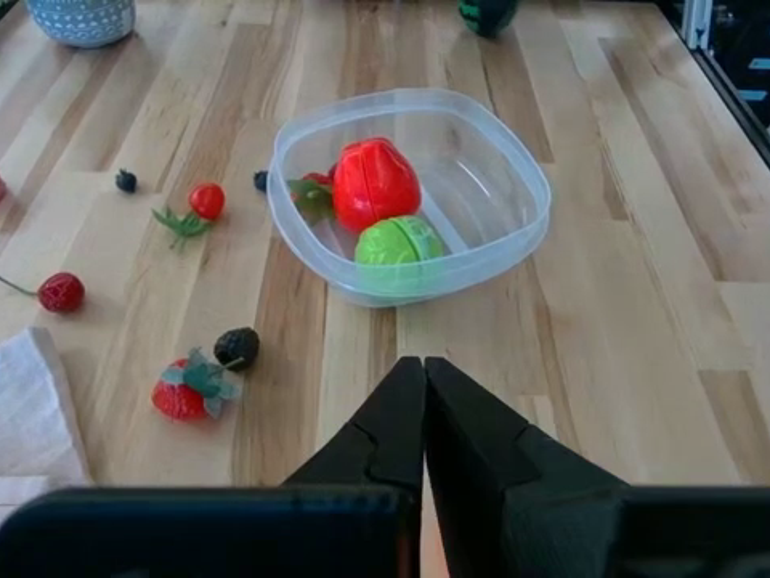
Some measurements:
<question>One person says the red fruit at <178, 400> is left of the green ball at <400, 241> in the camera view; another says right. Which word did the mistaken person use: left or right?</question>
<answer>right</answer>
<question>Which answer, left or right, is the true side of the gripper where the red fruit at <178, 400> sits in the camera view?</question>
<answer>left</answer>
